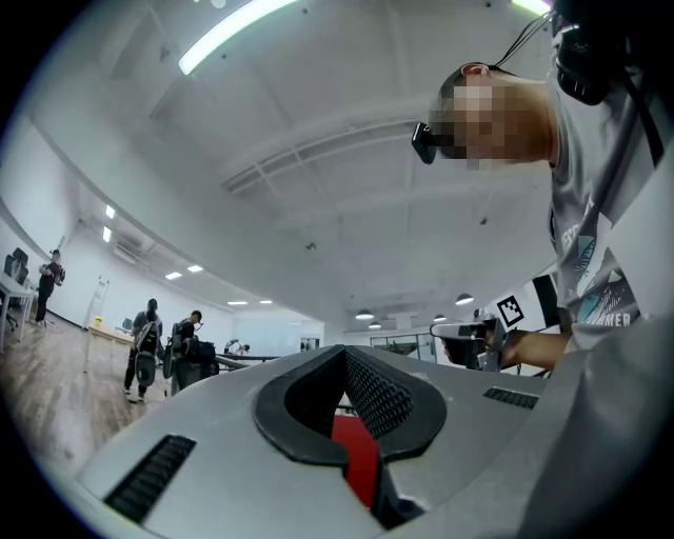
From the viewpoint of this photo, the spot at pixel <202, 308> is 597 cm away.
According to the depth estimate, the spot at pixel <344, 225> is 371 cm from the camera.
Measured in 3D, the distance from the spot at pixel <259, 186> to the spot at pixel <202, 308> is 694 cm.
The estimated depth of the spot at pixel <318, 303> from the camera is 574 cm.
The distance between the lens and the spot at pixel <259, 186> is 260 cm.
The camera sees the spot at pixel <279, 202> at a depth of 300 cm.
